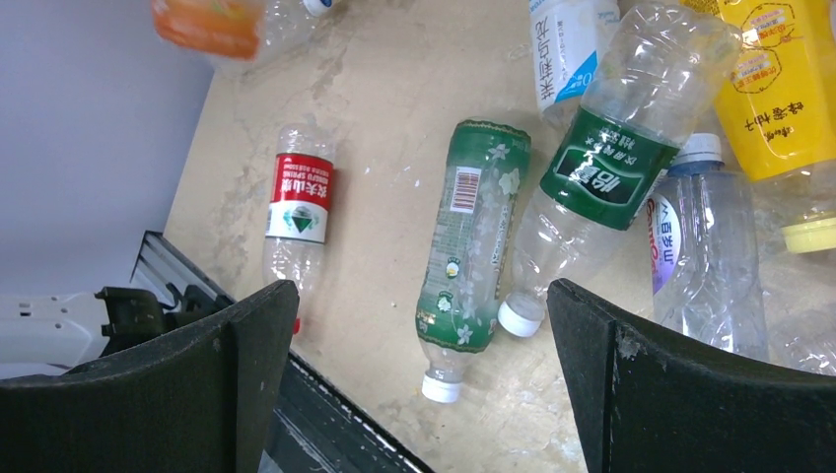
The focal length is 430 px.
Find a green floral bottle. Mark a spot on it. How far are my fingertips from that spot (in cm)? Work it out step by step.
Where the fingertips would meet: pixel (421, 287), depth: about 15.0 cm
Green floral bottle: pixel (473, 232), depth: about 31.5 cm
Ahead = object depth - fingertip depth = 31.5 - 15.0 = 16.5 cm
Right of the fingertips: about 3.7 cm
Down from the fingertips: about -2.3 cm
Distance = sqrt(ahead^2 + right^2 + down^2) = sqrt(16.5^2 + 3.7^2 + (-2.3)^2) = 17.1 cm
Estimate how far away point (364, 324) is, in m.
0.44
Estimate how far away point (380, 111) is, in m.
0.47
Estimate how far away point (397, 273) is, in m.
0.42
